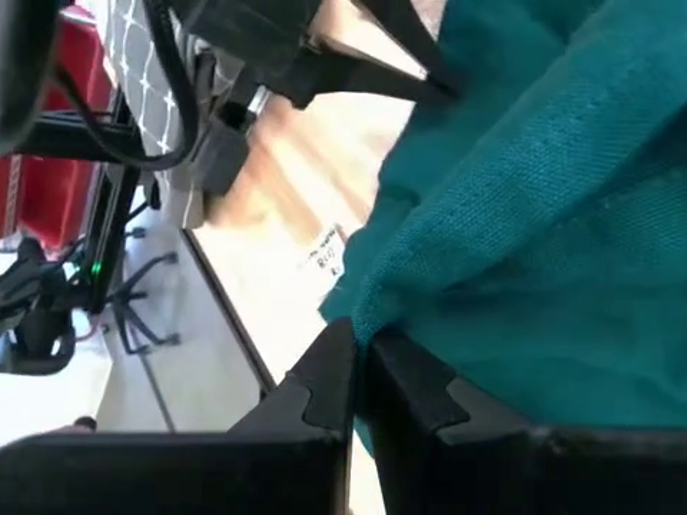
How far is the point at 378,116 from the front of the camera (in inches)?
10.73

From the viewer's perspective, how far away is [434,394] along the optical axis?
0.224ft

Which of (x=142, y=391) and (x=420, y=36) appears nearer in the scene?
(x=420, y=36)

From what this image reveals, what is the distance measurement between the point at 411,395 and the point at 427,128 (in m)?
0.188

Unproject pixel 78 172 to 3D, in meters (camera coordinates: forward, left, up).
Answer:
(2.119, 1.261, 0.404)

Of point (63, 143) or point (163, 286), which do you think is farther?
point (163, 286)

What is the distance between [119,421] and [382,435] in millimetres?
3114

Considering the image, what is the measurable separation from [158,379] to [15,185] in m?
1.146

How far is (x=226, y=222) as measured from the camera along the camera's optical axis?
1.305 feet

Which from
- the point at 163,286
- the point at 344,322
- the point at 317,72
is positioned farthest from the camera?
the point at 163,286

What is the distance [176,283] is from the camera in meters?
2.131

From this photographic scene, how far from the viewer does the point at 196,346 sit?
79.22 inches

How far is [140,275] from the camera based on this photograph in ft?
7.845

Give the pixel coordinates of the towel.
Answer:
[374, 302]

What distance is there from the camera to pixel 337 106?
297 millimetres

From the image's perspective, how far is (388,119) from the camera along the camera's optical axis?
0.268 meters

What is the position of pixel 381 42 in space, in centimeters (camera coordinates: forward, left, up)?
(26.8, -2.1, 12.4)

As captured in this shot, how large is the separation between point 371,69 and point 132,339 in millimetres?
2642

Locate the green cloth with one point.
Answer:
(603, 215)
